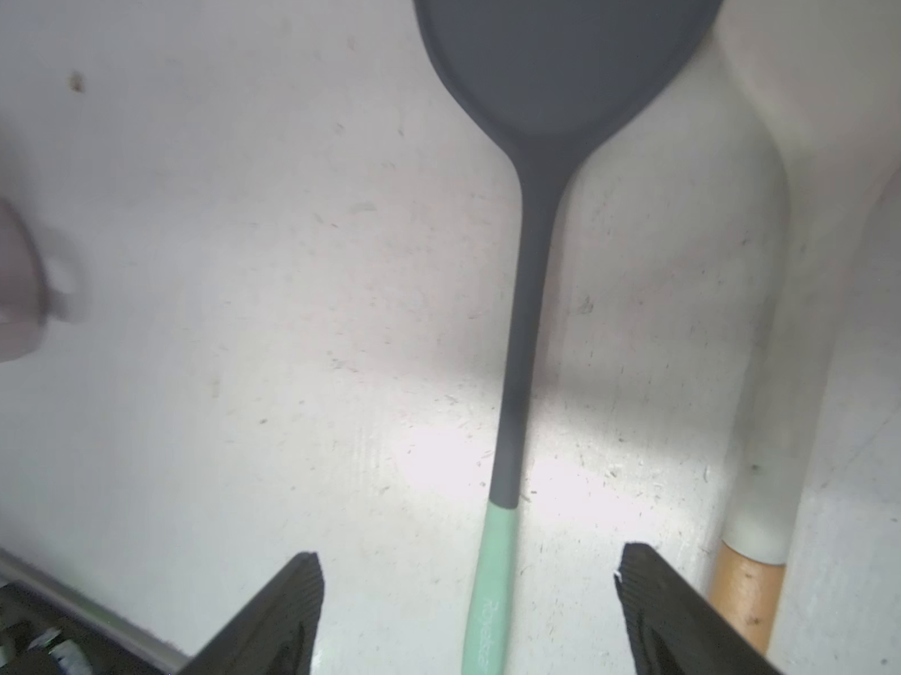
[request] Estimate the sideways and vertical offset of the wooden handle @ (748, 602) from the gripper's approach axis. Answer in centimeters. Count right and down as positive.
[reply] (10.0, 3.8)
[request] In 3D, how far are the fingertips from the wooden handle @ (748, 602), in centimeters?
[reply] 10.8
